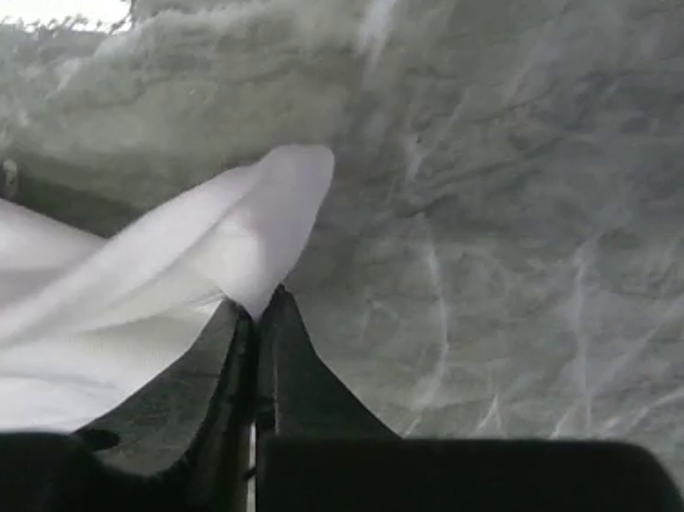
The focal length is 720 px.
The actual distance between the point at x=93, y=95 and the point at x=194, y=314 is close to 6.0 cm.
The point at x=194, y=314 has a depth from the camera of 17.8 cm.
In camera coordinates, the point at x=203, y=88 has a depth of 14.5 cm.
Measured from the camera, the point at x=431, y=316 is 18.2 cm away.
